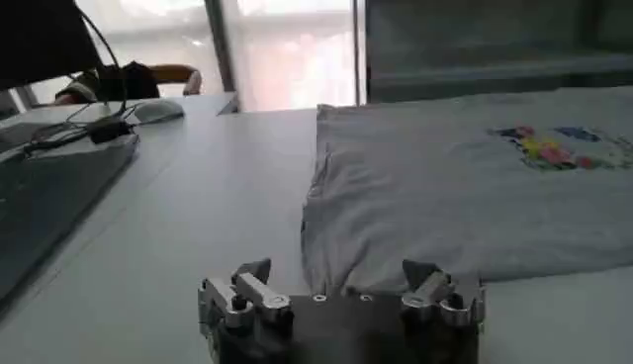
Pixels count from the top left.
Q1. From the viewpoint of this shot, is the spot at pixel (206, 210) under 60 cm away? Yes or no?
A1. yes

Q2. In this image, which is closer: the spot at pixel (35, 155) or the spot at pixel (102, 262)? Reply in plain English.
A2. Comparing the spot at pixel (35, 155) and the spot at pixel (102, 262), the smaller distance from the camera belongs to the spot at pixel (102, 262).

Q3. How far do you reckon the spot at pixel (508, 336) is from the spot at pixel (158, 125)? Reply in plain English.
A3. Straight-line distance, the spot at pixel (508, 336) to the spot at pixel (158, 125): 67 cm.

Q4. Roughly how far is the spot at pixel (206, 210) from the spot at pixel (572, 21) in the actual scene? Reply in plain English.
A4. The spot at pixel (206, 210) and the spot at pixel (572, 21) are 169 cm apart.

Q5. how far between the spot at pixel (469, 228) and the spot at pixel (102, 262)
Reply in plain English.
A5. The actual distance between the spot at pixel (469, 228) and the spot at pixel (102, 262) is close to 34 cm.

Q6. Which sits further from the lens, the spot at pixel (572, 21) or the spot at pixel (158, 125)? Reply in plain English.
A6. From the camera's viewpoint, the farther of the spot at pixel (158, 125) and the spot at pixel (572, 21) is the spot at pixel (572, 21).

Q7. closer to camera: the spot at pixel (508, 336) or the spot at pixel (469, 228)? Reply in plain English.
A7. From the camera's viewpoint, the closer of the spot at pixel (508, 336) and the spot at pixel (469, 228) is the spot at pixel (508, 336).

